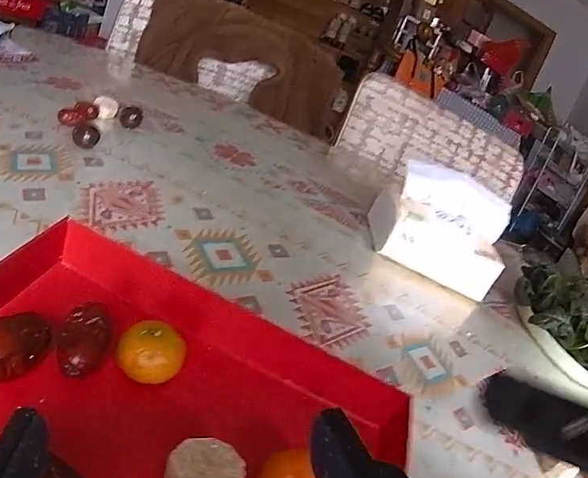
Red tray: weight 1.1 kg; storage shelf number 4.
Pixel (300, 323) or the red tray at (230, 324): which one is farther away from the camera?
Answer: pixel (300, 323)
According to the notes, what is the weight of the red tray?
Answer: 1.1 kg
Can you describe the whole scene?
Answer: A table with a patterned covering holds a red tray of fruit, a white box with what looks like tissue on top, and a bowl of leafy greens at the right. A few small red, white and dark items lie near the far left of the table. Chairs with patterned backs stand behind it, and cluttered shelves fill the background.
From this vantage point, how far off is pixel (432, 300)? [centimetres] Just the number.
Answer: 47.5
Where along the depth axis is pixel (506, 132), counting from the camera? [centimetres] Just the number.
Answer: 278.4
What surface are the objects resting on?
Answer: They are on a table with a pale, patterned covering.
I need to know: is pixel (459, 277) nearer the camera than pixel (321, 152) is? Answer yes or no.
Answer: Yes.
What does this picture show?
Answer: A red tray holding dark red dried fruits and small orange citrus fruits sits on a table with a patterned covering, with a white box and chairs beyond it.
